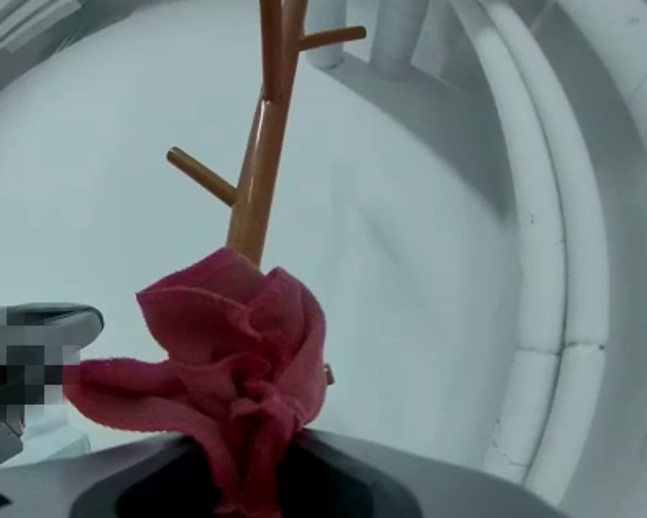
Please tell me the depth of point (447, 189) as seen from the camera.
61.5 centimeters
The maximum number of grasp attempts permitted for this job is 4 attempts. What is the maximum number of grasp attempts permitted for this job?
The maximum permitted is 4 attempts.
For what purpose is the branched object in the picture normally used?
It is normally used for hanging items such as clothes or towels.
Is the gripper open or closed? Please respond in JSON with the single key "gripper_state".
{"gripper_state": "closed"}
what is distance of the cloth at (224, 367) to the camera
8.4 centimeters
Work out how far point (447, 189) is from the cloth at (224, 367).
66.6 centimeters
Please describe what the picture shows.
The picture shows a crumpled red cloth held between the jaws of a gripper, in front of a brown pole with pegs, with white pipes along a pale surface at the right.
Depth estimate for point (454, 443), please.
49.4 centimeters
